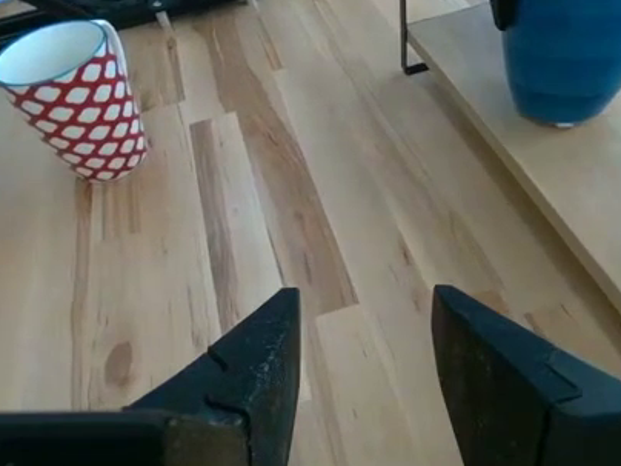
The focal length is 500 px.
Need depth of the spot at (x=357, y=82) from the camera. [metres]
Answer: Roughly 0.459 metres from the viewpoint.
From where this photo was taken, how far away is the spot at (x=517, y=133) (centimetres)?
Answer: About 32.3 centimetres.
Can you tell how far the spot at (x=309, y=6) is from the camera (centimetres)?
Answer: Maybe 56.3 centimetres.
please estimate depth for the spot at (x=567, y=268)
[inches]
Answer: Approximately 12.0 inches.
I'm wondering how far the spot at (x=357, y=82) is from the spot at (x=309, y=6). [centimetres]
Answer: Roughly 16.4 centimetres.
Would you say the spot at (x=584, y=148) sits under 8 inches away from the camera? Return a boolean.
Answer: false
